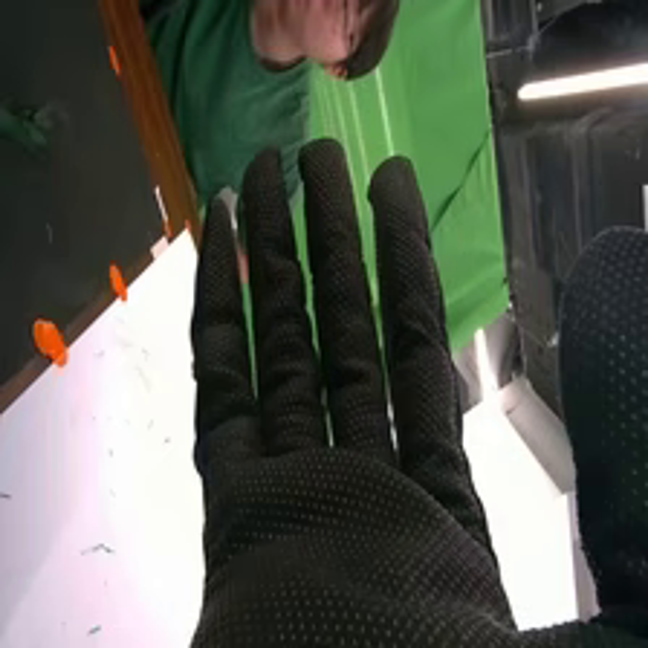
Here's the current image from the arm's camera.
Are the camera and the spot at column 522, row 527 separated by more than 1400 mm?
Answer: yes
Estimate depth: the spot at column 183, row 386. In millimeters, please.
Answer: 349
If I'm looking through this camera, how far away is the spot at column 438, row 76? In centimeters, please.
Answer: 132.4
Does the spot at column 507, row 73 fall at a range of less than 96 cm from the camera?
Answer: no
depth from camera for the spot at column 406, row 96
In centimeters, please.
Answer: 132.9
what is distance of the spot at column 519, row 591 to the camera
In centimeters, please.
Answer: 261.8
